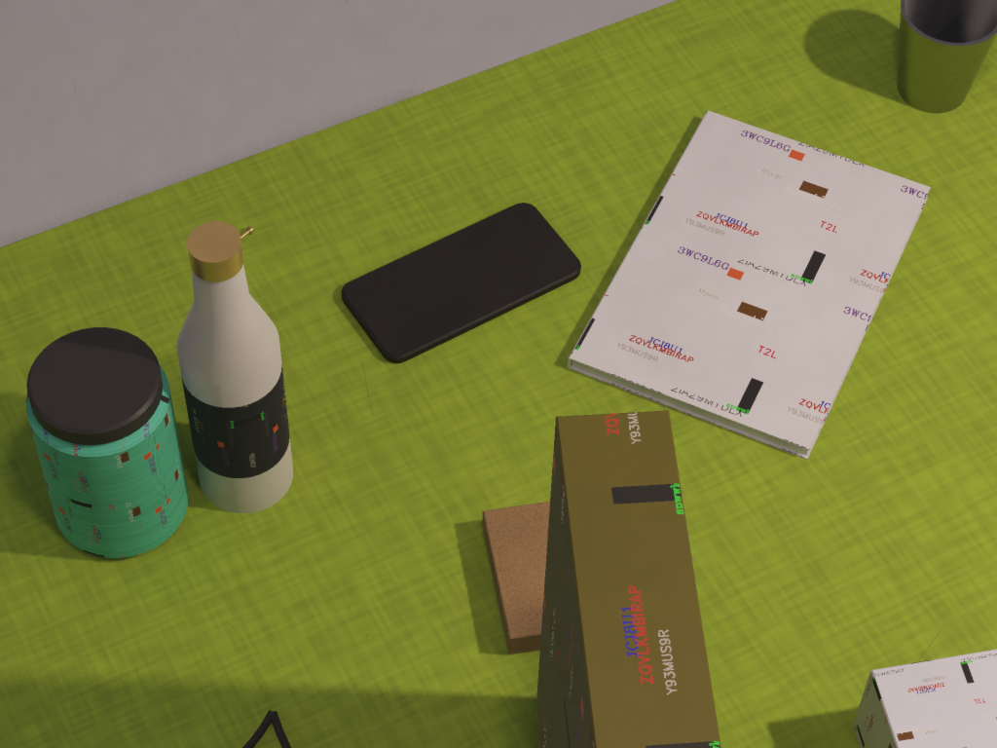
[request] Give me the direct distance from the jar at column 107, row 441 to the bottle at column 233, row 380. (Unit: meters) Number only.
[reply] 0.08
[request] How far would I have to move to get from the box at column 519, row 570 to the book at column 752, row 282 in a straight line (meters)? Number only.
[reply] 0.28
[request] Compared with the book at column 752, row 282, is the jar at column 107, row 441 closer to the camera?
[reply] Yes
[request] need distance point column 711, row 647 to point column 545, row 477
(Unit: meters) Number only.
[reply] 0.16
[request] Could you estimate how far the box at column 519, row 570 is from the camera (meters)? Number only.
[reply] 1.31
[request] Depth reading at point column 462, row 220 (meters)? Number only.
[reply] 1.50
